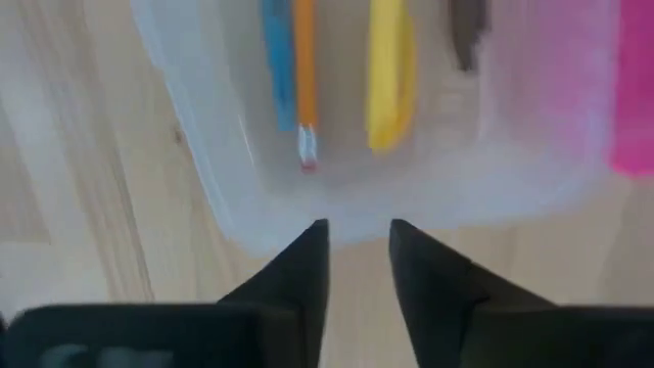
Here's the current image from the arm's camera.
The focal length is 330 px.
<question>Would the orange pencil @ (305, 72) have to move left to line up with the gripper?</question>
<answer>No.</answer>
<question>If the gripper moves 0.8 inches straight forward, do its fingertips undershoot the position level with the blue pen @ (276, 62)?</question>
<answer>Yes.</answer>
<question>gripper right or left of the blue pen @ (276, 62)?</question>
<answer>right</answer>
